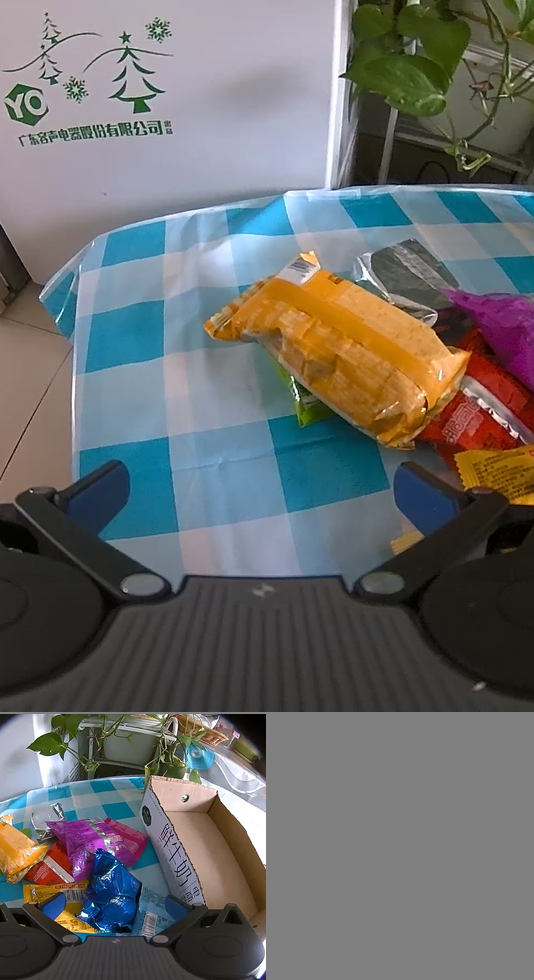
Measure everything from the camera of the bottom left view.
Camera distance of the red packet located at x=47, y=871?
A. 0.17 m
B. 0.08 m
Answer: A
Compute the depth of the purple bag located at x=79, y=844 in camera coordinates.
A. 0.17 m
B. 0.10 m
Answer: A
what's the real distance the crumpled blue bag located at x=114, y=894 to the pale blue packet located at x=152, y=909
A. 0.09 m
B. 0.05 m
Answer: B
What depth does the camera see the silver wrapper located at x=45, y=816 at?
A. 0.37 m
B. 0.23 m
Answer: B
